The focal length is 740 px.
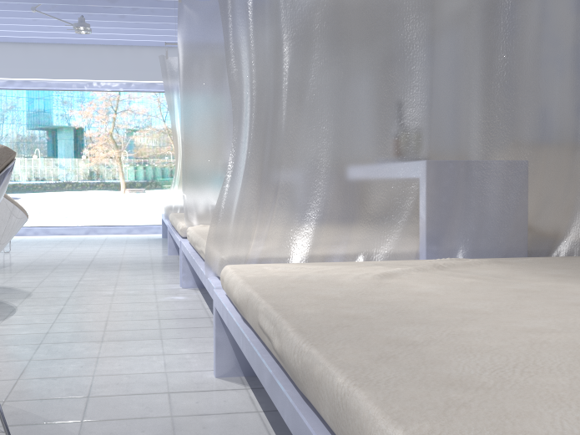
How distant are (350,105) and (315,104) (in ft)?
0.41

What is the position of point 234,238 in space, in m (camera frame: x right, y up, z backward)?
(-0.19, -0.07, -2.58)

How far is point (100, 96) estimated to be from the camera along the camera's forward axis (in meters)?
11.2

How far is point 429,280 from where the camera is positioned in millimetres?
1973

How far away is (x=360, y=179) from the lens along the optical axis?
268cm

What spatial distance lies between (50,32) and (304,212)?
7300mm

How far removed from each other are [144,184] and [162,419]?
9.50 m

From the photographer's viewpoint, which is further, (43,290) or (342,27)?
(43,290)

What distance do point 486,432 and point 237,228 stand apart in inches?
72.1

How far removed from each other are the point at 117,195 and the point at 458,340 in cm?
1047

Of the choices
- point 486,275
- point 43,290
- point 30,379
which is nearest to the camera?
point 486,275

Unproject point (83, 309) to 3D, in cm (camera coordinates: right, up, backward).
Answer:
(-110, -49, -392)

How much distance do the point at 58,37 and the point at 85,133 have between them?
2392mm

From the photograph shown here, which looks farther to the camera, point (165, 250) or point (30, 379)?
point (165, 250)

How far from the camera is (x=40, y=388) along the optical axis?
2399mm

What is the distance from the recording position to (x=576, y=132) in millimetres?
2860

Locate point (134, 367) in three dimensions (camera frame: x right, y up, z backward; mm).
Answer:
(-563, -544, -2675)

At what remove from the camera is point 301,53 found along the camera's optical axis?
8.57 feet

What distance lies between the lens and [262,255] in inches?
104

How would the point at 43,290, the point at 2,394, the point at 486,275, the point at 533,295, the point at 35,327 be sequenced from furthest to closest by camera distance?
the point at 43,290, the point at 35,327, the point at 2,394, the point at 486,275, the point at 533,295

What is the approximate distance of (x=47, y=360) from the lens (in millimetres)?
2784

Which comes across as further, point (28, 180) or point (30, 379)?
point (28, 180)

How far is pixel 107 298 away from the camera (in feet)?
14.1
